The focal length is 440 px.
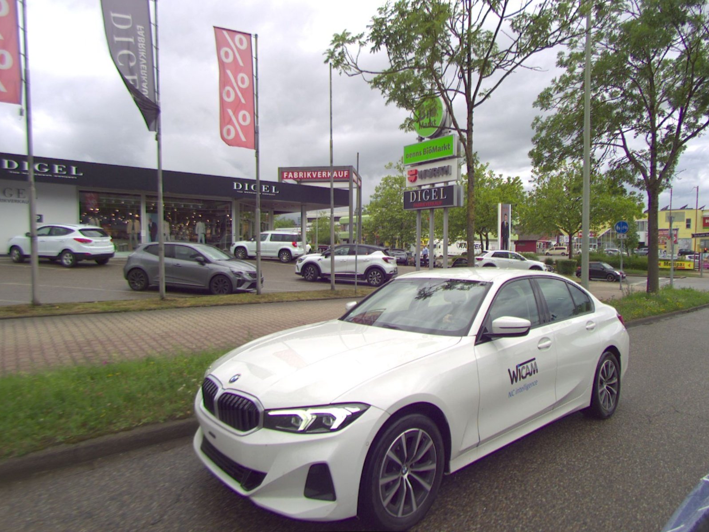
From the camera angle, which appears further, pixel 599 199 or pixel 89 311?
pixel 599 199

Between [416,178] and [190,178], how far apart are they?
39.5 feet

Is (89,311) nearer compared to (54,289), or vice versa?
(89,311)

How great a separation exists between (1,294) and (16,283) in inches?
75.6

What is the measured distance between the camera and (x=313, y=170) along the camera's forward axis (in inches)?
1070

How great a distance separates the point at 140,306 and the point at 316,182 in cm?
2299

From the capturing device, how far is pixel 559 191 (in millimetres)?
46564

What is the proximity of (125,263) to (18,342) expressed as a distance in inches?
268

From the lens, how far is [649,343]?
816 cm

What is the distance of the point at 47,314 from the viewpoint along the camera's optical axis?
864 cm

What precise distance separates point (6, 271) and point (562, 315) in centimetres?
1860

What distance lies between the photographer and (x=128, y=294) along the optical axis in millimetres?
12141

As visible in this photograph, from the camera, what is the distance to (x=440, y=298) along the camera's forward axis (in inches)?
198

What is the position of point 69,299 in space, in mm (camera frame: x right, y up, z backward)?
(-6976, -783, -10951)

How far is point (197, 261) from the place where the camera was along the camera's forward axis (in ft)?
41.4

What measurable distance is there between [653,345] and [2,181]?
24864 mm

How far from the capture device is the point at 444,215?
39438mm

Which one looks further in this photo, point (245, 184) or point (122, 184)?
point (245, 184)

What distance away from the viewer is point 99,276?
15858 mm

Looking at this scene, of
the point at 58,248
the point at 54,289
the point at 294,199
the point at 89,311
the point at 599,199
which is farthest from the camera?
the point at 599,199

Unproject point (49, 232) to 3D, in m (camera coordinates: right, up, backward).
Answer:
(-12.45, 1.33, -18.24)

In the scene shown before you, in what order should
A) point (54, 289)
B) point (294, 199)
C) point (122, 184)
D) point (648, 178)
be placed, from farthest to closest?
point (294, 199) → point (122, 184) → point (648, 178) → point (54, 289)

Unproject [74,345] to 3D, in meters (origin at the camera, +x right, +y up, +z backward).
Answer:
(-4.06, -1.11, -6.49)
